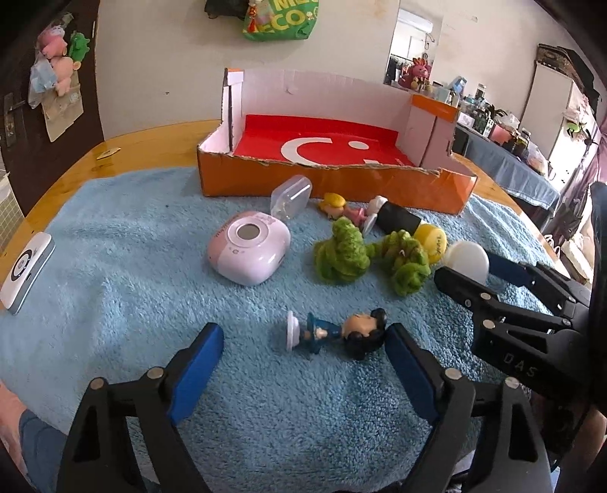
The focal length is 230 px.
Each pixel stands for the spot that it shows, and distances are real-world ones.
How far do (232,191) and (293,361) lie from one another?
0.489 ft

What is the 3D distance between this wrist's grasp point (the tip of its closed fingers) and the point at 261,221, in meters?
0.067

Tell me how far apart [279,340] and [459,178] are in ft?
0.688

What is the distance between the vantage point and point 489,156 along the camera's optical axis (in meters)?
0.662

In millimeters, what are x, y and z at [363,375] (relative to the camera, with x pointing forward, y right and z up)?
(107, 31, -58)

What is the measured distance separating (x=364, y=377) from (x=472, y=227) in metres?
0.218

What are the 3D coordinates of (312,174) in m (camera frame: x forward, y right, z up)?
(0.168, 0.007, 0.067)

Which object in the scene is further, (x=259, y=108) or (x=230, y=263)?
(x=259, y=108)

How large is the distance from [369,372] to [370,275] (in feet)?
0.218

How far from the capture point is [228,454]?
7.4 cm

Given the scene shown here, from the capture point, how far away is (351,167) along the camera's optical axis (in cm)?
16.3

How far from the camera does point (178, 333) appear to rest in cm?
11.1

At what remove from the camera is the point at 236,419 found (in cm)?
8.7

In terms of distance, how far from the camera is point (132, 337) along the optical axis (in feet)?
0.336

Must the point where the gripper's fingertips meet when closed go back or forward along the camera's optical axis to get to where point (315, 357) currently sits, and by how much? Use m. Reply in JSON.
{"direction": "back", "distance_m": 0.018}

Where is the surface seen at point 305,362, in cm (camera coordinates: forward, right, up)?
(11.0, 0.1, -5.0)

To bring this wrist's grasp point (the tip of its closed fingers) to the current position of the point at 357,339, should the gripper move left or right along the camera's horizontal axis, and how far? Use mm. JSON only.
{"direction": "right", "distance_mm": 26}

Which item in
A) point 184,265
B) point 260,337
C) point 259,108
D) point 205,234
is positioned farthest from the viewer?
point 259,108

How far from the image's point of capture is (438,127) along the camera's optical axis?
240 mm

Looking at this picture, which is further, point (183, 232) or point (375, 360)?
point (183, 232)

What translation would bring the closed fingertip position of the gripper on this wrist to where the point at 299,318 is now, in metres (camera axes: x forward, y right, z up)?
(-0.004, -0.003, 0.004)

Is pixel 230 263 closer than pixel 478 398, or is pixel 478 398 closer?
pixel 478 398

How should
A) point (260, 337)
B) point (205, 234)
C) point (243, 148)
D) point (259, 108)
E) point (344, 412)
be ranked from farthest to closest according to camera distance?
point (259, 108)
point (243, 148)
point (205, 234)
point (260, 337)
point (344, 412)

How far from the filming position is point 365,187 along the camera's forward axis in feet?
0.617

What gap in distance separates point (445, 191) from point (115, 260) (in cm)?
29.8

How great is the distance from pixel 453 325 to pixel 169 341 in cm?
17.6

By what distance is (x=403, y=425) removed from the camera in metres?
0.089
